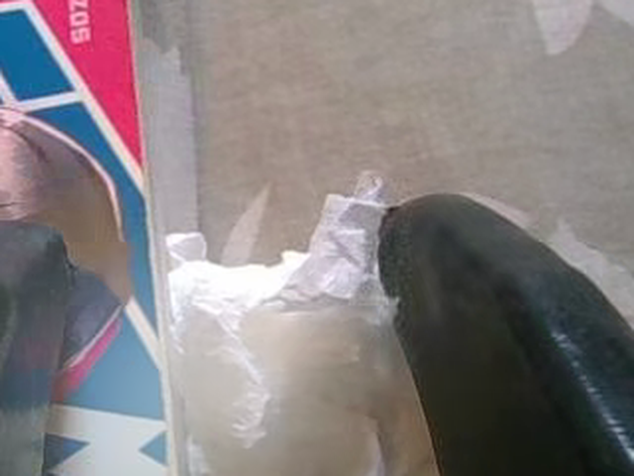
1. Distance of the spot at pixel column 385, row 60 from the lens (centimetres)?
Around 13.2 cm.
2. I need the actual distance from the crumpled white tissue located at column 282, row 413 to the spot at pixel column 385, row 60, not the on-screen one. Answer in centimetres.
The distance is about 6.1 cm.
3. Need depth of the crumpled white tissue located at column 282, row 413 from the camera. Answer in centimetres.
10.4 cm or so.
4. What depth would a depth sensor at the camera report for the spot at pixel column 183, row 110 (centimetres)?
12.6 cm.
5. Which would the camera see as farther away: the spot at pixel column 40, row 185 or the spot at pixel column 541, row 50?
The spot at pixel column 541, row 50 is deeper.
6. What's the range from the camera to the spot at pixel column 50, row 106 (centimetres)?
11.3 cm, roughly.
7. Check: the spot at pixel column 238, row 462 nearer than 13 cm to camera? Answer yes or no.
yes
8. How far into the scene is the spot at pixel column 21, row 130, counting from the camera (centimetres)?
11.2 cm from the camera.
